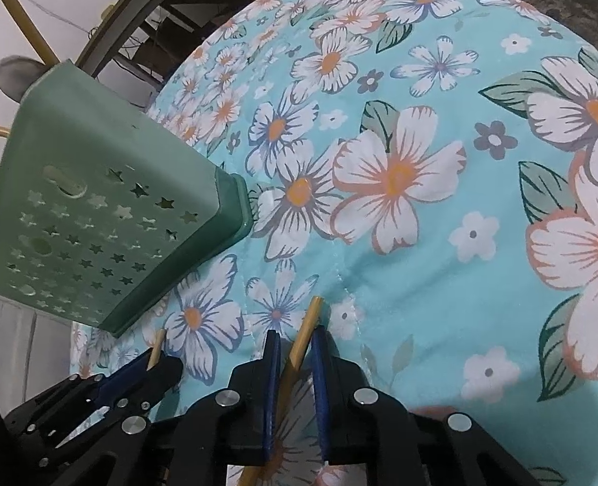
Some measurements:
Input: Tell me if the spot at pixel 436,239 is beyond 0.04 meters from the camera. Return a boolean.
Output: true
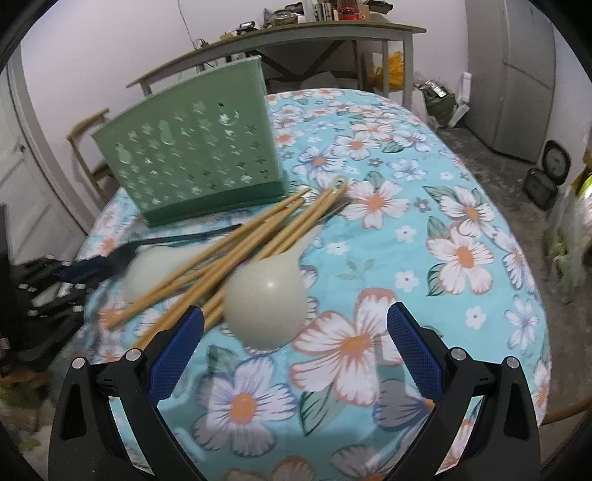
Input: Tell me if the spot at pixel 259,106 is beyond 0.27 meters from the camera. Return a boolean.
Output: false
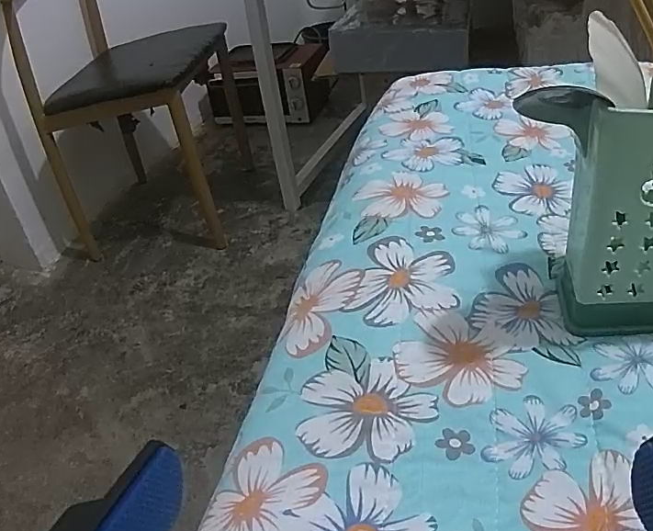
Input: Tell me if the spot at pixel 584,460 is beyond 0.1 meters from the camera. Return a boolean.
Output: true
